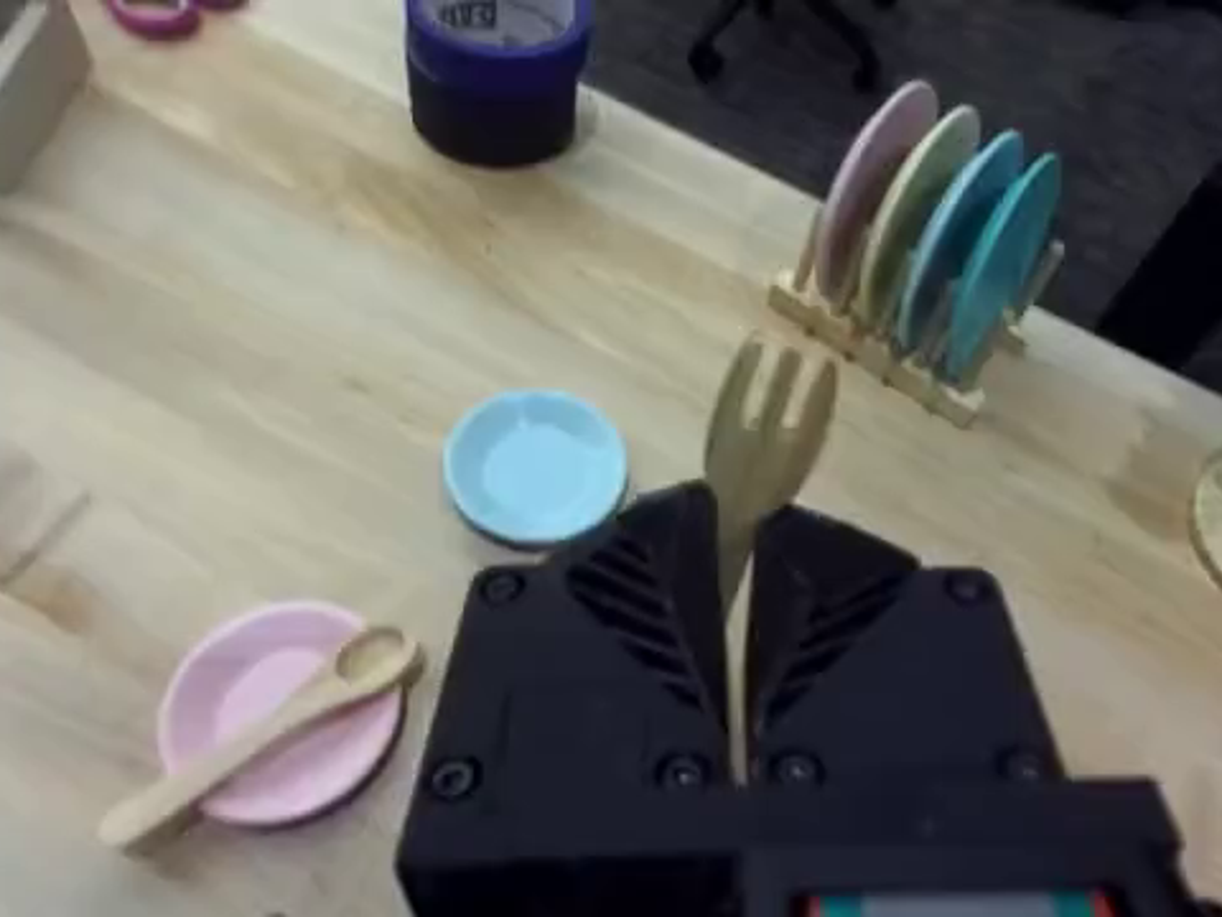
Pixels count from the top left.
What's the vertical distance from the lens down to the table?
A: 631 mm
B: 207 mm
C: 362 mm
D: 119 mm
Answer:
C
